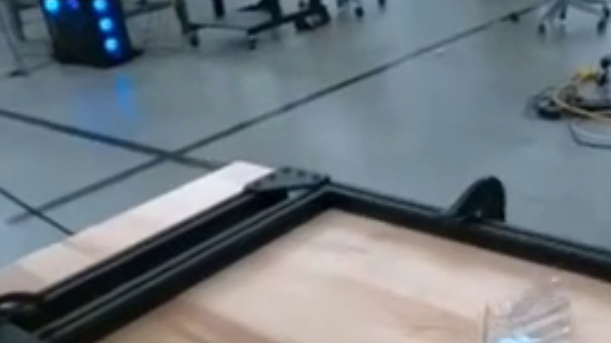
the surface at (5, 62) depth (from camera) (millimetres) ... 5672
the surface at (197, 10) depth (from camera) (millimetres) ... 6005
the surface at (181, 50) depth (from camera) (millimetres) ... 5498
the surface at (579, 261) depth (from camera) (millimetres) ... 583
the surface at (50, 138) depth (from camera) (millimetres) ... 4049
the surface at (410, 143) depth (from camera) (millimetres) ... 3436
